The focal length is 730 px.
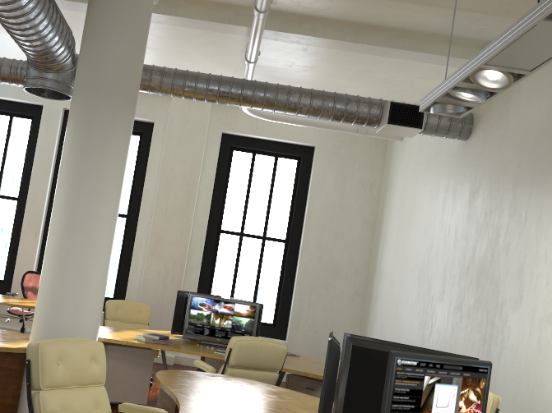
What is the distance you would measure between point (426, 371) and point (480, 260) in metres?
3.98

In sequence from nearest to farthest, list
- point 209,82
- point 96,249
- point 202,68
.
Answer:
point 96,249, point 209,82, point 202,68

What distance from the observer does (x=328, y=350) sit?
3674 millimetres

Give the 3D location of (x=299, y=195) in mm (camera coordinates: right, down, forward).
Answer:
(371, -192, 12485)

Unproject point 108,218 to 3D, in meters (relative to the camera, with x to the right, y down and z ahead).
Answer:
(-1.29, 0.09, 5.52)

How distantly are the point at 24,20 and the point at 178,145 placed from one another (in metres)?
6.11

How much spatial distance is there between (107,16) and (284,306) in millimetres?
7561

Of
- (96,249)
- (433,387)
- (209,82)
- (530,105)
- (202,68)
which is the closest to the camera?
(433,387)

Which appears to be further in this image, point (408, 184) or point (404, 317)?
point (408, 184)

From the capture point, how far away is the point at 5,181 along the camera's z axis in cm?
1748

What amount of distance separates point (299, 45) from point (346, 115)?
1.26 m

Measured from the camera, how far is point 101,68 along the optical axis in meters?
5.52

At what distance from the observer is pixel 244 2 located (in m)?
7.83

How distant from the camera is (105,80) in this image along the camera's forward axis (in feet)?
18.1

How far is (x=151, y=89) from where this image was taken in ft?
26.7

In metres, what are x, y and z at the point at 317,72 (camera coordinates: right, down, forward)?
(0.53, -1.80, 9.99)

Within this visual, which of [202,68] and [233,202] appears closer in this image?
[202,68]

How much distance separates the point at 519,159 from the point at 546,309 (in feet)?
5.23

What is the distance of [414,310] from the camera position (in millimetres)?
9381

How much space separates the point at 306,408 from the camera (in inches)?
192

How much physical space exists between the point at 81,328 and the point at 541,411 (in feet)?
11.5

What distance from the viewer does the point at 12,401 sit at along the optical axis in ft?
17.7

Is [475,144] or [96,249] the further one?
[475,144]
